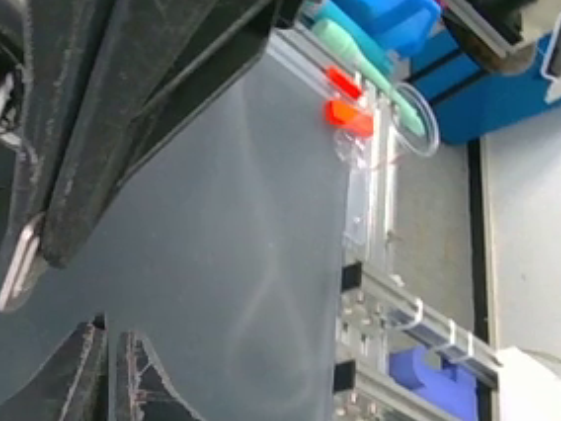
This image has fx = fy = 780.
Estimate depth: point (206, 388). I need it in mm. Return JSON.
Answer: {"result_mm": 674}
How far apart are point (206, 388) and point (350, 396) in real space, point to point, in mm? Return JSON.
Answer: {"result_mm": 180}
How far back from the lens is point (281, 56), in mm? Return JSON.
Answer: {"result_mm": 936}
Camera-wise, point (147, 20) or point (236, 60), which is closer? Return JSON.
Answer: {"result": "point (147, 20)"}
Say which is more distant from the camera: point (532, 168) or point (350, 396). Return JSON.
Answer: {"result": "point (532, 168)"}
